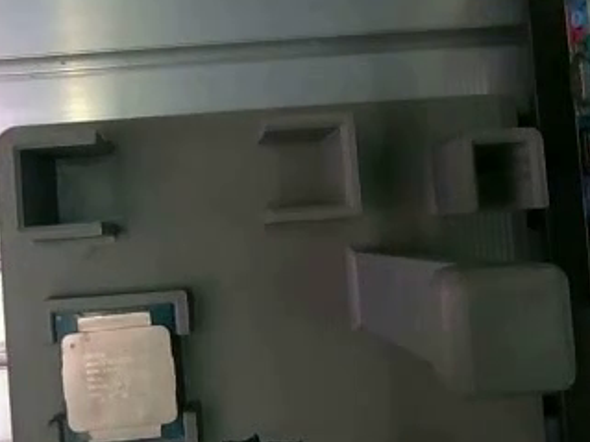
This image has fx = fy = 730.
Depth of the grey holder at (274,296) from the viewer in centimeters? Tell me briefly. It's about 30.1 centimetres away.
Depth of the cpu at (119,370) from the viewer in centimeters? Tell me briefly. It's about 27.9 centimetres away.
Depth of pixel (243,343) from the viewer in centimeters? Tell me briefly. It's about 29.9 centimetres away.
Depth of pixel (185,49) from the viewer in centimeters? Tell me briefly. It's about 30.4 centimetres away.
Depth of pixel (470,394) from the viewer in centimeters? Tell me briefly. It's about 17.0 centimetres away.
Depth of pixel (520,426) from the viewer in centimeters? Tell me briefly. It's about 31.5 centimetres away.
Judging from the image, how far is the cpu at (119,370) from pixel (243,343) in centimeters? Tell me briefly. I get 5.1 centimetres.
